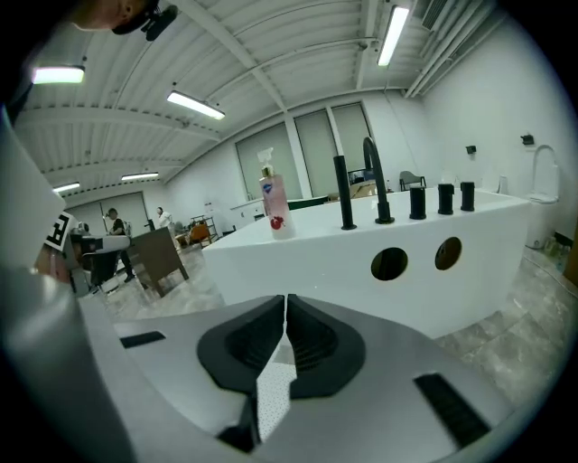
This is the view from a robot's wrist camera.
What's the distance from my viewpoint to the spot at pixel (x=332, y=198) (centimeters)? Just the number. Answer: 239.9
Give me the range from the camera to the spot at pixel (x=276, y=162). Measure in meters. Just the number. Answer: 3.322
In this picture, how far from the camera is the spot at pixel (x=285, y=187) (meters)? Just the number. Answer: 3.449
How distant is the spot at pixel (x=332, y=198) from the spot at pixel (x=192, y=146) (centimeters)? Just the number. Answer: 418.0
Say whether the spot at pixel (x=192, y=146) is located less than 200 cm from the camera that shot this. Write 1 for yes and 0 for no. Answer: 0
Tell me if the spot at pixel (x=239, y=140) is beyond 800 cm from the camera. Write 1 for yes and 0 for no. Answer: 0
